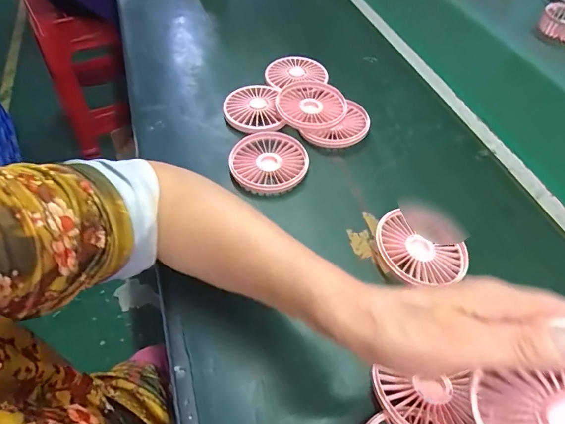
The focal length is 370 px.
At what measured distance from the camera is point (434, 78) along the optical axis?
56.2 cm

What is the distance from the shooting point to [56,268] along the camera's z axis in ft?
0.72

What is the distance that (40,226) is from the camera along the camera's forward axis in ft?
0.67

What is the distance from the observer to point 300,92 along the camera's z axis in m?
0.51

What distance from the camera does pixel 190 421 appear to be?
27.7 cm

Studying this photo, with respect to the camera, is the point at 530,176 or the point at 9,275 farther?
the point at 530,176

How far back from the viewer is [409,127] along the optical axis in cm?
49.1

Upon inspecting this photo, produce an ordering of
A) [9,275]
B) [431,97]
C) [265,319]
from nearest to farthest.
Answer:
[9,275], [265,319], [431,97]

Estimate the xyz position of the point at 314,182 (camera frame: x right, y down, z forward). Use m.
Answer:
(0.036, -0.033, 0.422)

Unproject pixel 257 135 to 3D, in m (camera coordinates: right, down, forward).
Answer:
(-0.030, -0.092, 0.450)

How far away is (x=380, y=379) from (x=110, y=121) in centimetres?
130.4

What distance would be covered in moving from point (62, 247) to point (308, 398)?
0.21 meters

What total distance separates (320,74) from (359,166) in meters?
0.18

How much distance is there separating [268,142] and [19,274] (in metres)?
0.31

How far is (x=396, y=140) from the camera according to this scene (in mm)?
471

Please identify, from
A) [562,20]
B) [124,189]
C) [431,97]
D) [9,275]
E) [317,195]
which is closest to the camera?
[9,275]

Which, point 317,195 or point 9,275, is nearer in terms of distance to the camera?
point 9,275

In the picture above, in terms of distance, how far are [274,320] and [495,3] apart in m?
0.84

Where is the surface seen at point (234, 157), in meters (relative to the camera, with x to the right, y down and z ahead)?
(-0.055, -0.063, 0.434)

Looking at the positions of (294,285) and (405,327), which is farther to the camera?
(294,285)

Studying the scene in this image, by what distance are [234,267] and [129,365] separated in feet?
0.97

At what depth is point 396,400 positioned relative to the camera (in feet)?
0.90

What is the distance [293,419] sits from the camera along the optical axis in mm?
282
